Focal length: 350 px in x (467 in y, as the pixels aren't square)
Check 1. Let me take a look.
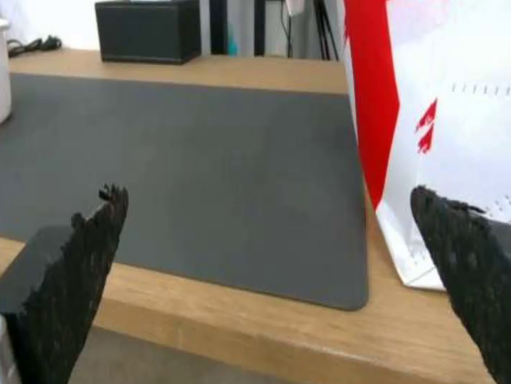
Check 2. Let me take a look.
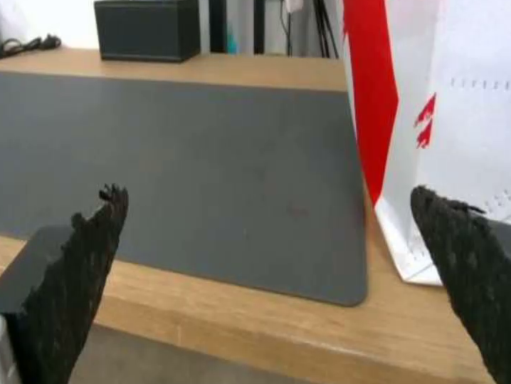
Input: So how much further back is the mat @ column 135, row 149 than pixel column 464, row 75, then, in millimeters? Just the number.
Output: 208
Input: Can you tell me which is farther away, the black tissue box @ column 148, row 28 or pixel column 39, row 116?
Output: black tissue box @ column 148, row 28
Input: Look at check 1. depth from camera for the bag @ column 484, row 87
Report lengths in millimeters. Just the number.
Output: 204
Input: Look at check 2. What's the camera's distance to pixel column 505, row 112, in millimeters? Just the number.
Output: 201
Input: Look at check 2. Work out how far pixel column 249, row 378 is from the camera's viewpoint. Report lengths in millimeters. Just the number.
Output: 1205
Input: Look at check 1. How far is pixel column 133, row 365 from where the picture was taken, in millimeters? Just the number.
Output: 1244
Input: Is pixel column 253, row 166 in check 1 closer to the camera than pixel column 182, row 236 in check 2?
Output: No
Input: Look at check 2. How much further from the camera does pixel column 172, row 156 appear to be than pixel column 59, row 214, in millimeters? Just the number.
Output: 92
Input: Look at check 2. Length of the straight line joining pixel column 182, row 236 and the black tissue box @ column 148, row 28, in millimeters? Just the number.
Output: 573
